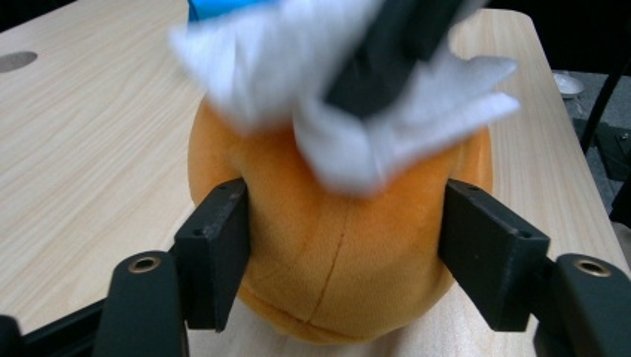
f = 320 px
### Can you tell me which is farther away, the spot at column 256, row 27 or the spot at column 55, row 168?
the spot at column 55, row 168

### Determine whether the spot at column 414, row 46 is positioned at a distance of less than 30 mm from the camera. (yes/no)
no

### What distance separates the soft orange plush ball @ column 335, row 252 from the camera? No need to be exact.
77 mm

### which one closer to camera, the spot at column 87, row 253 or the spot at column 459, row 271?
the spot at column 459, row 271

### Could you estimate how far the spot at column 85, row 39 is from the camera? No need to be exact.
364 mm

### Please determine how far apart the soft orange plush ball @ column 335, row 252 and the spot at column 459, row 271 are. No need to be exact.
33 mm

